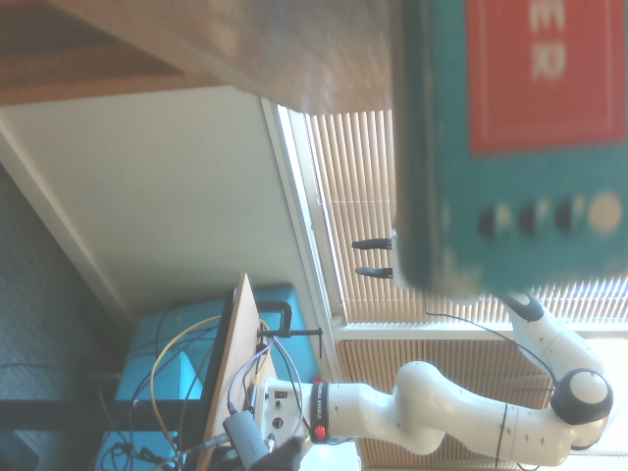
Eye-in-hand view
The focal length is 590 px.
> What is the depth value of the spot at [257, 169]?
Looks like 1850mm.
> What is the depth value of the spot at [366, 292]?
Looks like 2200mm.
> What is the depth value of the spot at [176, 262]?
Looks like 2164mm.
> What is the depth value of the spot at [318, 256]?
Looks like 2090mm.
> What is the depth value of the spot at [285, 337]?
Looks like 1383mm.
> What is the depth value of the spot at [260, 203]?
Looks like 1944mm.
